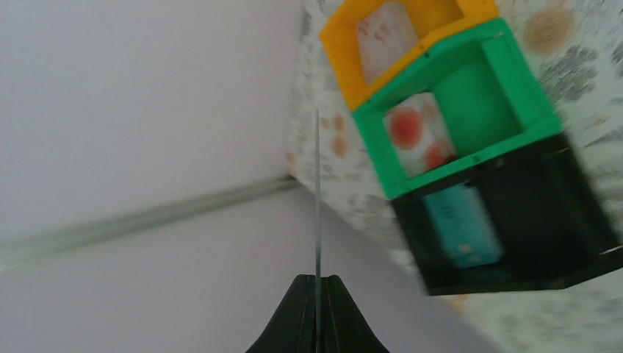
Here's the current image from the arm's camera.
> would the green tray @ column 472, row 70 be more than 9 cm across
yep
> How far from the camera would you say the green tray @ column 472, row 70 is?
35 cm
